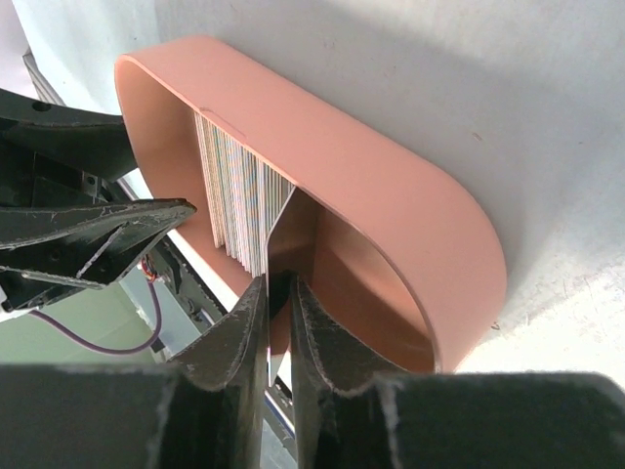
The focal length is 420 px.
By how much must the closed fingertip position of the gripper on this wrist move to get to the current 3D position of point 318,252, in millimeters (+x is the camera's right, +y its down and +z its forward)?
(15, -9, 47)

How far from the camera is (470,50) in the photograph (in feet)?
0.36

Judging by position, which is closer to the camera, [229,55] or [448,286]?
[448,286]

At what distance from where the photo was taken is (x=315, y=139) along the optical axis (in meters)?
0.13

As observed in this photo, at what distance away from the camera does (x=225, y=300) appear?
386mm

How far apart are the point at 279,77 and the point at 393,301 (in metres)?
0.10

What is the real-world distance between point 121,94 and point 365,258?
0.14 meters

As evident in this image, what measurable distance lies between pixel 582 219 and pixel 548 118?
0.03 m

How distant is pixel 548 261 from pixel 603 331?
0.02 m

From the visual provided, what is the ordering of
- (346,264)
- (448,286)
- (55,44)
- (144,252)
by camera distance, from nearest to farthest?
(448,286) → (346,264) → (144,252) → (55,44)

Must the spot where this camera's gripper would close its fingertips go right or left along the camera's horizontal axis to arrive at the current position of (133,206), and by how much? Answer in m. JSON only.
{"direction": "left", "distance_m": 0.079}

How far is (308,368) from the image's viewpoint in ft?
0.23

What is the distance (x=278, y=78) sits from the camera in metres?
0.16

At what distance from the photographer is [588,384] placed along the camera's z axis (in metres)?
0.03

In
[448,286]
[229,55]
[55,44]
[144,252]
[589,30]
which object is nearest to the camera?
[589,30]

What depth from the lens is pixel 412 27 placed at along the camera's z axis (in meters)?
0.12

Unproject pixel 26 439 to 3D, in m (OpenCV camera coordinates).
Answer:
(-0.020, 0.014, 0.028)

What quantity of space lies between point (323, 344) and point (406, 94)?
0.08m

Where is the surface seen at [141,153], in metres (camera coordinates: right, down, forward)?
(-0.096, -0.045, 0.228)

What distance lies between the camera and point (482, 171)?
4.86 inches

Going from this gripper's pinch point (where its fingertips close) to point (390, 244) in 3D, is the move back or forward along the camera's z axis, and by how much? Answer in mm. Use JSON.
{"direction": "back", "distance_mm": 42}

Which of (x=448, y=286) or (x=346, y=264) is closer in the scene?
(x=448, y=286)

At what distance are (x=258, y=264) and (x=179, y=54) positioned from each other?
9.9 cm

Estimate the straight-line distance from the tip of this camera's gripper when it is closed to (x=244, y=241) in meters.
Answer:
0.06

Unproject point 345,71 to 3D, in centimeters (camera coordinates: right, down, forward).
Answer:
(1.1, -5.5, 14.4)

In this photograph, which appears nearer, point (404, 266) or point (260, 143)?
point (404, 266)

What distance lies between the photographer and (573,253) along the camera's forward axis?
115 mm
